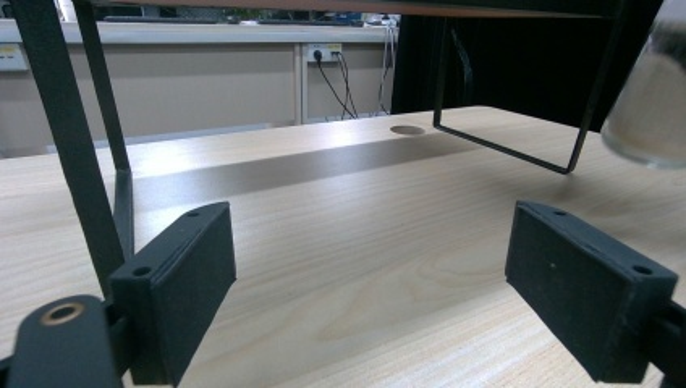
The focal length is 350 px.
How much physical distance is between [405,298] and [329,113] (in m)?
1.416

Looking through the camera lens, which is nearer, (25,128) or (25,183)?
(25,183)

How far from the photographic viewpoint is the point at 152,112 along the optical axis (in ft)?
3.995

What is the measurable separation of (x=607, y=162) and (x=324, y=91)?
1207 mm

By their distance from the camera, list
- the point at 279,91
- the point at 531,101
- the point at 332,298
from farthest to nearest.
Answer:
the point at 279,91 > the point at 531,101 > the point at 332,298

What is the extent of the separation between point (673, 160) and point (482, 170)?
0.155 m

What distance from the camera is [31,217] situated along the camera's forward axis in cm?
22.4

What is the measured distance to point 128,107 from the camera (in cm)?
118.1

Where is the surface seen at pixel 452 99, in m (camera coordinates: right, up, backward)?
(0.415, 0.352, -1.306)

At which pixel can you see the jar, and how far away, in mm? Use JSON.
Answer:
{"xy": [647, 104], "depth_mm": 191}

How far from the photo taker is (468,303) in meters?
0.170

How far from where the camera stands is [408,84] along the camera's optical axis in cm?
137.8

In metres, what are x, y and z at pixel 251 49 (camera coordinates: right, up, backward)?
(-0.328, 0.528, -1.277)

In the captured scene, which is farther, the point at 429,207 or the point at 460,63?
the point at 460,63

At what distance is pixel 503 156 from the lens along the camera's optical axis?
1.294 feet

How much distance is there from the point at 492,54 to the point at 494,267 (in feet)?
3.870

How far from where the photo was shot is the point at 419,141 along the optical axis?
431 mm

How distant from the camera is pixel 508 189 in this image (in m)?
0.304
